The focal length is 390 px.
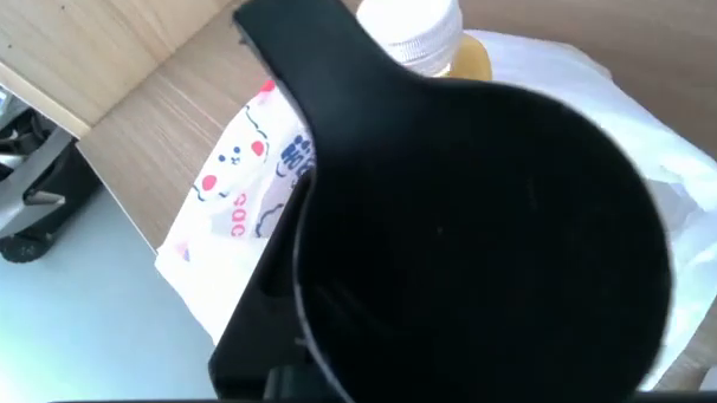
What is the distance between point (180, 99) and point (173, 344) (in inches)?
33.69

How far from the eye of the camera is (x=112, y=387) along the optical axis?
1.05 metres

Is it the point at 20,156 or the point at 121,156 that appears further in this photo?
the point at 20,156

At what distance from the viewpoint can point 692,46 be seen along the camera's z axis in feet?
1.03

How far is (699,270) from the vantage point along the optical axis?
167mm

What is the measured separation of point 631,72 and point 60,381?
147.2 cm

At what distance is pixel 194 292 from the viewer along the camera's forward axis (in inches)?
8.30

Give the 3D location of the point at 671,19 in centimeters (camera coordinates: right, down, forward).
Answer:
(26.7, -15.6, 33.2)

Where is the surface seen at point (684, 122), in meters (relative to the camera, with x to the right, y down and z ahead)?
(0.237, -0.058, 0.285)

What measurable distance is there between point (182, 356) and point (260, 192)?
95.2cm

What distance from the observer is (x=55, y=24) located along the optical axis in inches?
15.73

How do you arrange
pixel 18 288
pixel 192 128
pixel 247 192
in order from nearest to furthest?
pixel 247 192 → pixel 192 128 → pixel 18 288

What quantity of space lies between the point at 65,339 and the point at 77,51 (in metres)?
1.11

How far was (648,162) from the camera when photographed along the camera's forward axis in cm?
18.3

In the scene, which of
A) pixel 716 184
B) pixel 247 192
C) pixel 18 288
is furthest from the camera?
pixel 18 288

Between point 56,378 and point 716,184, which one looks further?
point 56,378

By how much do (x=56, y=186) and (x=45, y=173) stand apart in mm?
52

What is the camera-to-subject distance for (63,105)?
0.45m

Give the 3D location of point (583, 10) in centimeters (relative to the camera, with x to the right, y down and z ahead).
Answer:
(21.1, -18.0, 36.4)

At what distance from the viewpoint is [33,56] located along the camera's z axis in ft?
1.32

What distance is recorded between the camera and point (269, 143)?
0.940ft

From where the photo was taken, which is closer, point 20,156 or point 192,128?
point 192,128

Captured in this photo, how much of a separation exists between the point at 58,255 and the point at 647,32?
1.70 m
